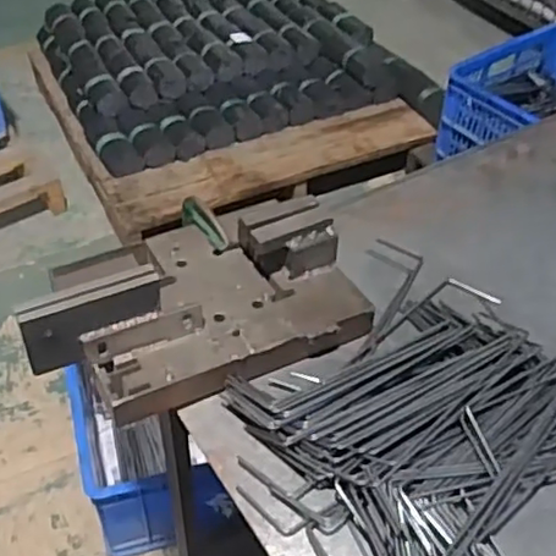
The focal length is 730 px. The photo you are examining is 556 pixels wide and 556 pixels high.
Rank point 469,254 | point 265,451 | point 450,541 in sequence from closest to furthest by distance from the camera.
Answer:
point 450,541
point 265,451
point 469,254

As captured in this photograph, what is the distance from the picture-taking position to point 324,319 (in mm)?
673

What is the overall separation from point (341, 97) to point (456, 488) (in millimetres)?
1629

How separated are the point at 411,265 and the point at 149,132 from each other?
127.1 centimetres

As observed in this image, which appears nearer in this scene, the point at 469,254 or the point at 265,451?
the point at 265,451

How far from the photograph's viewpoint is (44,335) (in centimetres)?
57.5

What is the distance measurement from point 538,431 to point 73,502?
980 millimetres

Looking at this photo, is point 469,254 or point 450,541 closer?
point 450,541

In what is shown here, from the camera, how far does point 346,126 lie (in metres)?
2.061

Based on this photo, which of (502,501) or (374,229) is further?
(374,229)

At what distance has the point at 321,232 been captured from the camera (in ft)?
2.304

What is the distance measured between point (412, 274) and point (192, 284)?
9.03 inches

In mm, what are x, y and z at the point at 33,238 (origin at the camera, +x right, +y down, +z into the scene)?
(-643, -102, 1851)

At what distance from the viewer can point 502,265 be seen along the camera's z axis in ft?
2.502

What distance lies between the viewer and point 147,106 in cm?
196.8

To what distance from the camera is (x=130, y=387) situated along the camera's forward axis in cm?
61.0

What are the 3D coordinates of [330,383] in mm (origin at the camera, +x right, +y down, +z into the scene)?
(43, 92, 641)

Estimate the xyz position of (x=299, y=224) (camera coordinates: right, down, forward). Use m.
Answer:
(0.018, -0.050, 0.698)

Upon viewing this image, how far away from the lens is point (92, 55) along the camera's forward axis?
2.079 metres

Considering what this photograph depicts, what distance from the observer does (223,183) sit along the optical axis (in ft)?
5.981

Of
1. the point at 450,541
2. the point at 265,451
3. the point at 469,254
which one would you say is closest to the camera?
the point at 450,541

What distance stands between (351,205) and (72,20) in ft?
5.510

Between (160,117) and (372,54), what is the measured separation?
0.613 m
